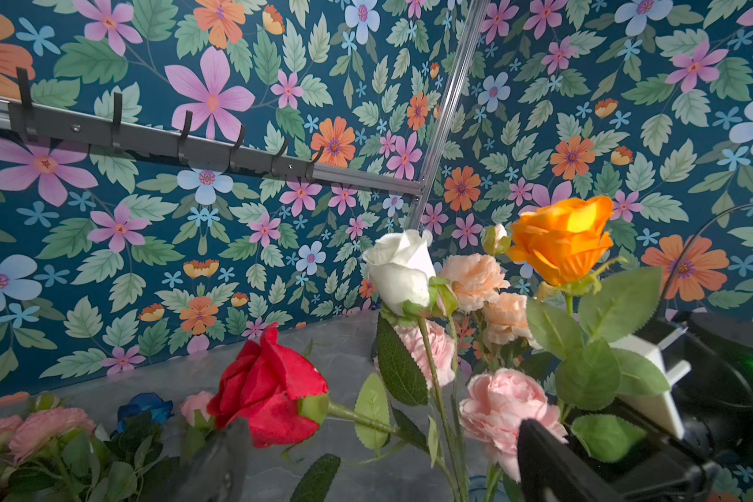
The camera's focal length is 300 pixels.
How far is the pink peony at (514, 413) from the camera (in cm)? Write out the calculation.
Physical size ≈ 5.5 cm
Edge pixels: (481, 441), (543, 390)
Size in the image = √((543 − 481)² + (441 − 390)²) = 80 px
Depth = focal length × physical size ÷ size in the image = 300 × 5.5 ÷ 80 = 20.6 cm
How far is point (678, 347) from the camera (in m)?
0.209
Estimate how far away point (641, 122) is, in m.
0.586
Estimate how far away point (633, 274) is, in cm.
19.5
